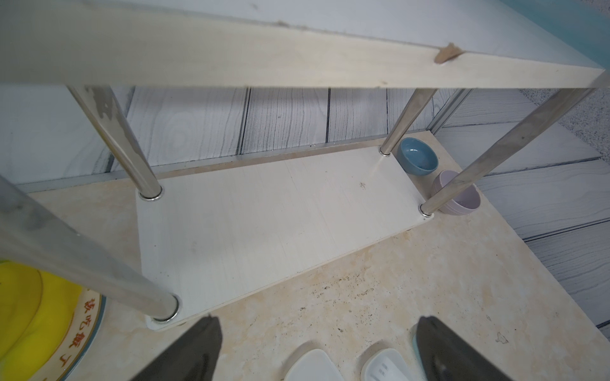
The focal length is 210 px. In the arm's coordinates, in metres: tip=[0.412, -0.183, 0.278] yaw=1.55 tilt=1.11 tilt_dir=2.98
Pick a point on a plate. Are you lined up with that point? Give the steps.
Plate: at (85, 326)
Where the gripper would land if lowered vertically: (262, 351)
Offset right in the picture ≈ -0.213 m
Offset up in the picture ≈ 0.022 m
Picture right, in the arm's axes = (cos(yaw), sin(yaw)) = (cos(1.55), sin(1.55)) = (0.021, 1.000)
Picture up, in the arm's axes = (-sin(yaw), cos(yaw)) = (-1.000, 0.021)
Move = offset right × picture right + offset up × picture up = -0.213 × (0.021, 1.000) + 0.022 × (-1.000, 0.021) = (-0.026, -0.213) m
Target = tip + move = (0.412, -0.183) + (-0.026, -0.213) = (0.386, -0.396) m
Length of the move = √((-0.026)² + (-0.213)²) = 0.215 m
Lined up (within 0.02 m)? 0.215 ≥ 0.02, so no
